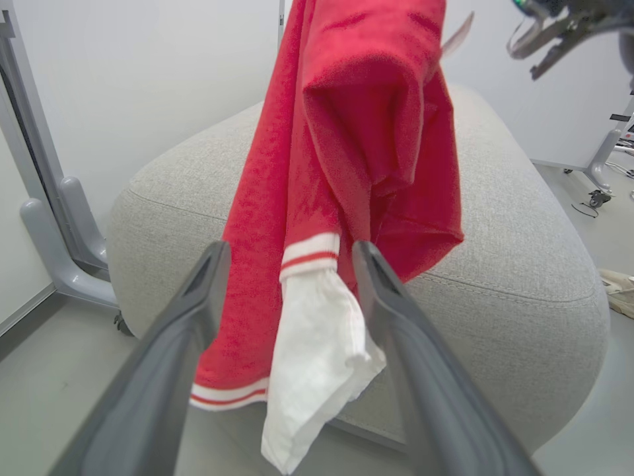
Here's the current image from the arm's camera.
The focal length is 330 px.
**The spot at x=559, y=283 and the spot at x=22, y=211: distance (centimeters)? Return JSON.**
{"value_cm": 69.8}

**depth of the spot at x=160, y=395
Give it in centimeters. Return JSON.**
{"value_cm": 6.1}

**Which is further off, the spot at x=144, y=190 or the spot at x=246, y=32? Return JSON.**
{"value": "spot at x=246, y=32"}

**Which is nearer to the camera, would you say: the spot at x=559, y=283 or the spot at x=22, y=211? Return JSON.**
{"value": "spot at x=559, y=283"}

